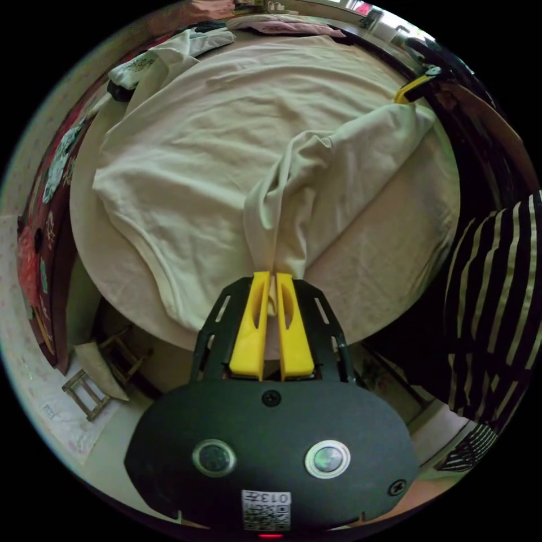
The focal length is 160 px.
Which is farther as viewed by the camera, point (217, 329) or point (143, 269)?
point (143, 269)

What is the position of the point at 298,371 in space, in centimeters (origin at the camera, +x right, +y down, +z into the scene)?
(1.1, 4.1, 6.0)

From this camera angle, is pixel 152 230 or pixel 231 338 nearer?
pixel 231 338

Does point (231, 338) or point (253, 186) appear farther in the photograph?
point (253, 186)

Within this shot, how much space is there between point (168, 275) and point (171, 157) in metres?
0.155

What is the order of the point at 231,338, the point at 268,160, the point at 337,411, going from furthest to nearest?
the point at 268,160
the point at 231,338
the point at 337,411

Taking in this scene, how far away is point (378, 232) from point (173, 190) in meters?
0.265

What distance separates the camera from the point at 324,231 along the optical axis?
6.90 inches

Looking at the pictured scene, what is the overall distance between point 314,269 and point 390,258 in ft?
0.383

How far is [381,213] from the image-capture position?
0.173 meters

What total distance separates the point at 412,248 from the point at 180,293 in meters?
0.333

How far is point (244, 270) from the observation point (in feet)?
0.578

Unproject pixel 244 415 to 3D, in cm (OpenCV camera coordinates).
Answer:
(-1.0, 4.7, 4.0)

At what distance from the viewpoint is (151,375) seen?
1.079 metres

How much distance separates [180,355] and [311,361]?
4.544ft

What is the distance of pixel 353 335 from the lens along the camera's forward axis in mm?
204

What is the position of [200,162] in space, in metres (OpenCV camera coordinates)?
(-0.089, -0.137, 0.152)

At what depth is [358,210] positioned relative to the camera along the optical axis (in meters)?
0.172

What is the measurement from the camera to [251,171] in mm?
160

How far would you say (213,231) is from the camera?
0.548ft

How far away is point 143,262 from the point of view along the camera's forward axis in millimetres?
168

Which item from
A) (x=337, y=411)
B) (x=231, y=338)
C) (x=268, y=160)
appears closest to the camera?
(x=337, y=411)

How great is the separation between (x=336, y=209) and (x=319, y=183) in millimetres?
36
